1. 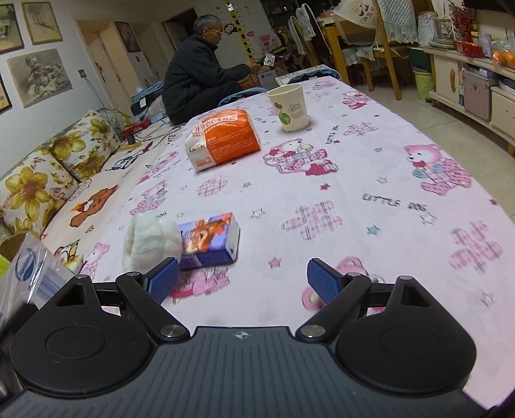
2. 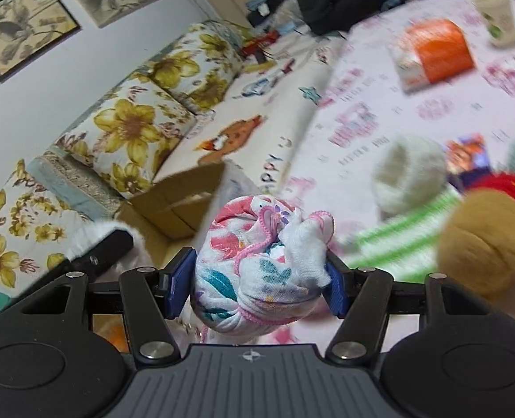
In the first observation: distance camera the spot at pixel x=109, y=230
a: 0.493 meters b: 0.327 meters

b: 0.327 meters

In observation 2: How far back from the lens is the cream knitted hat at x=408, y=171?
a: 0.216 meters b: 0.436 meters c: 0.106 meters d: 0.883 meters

a: 0.216 meters

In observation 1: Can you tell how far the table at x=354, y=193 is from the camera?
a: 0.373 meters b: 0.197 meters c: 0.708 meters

b: 0.197 meters

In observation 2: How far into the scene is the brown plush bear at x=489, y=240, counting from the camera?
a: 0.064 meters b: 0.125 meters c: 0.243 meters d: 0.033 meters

b: 0.125 meters

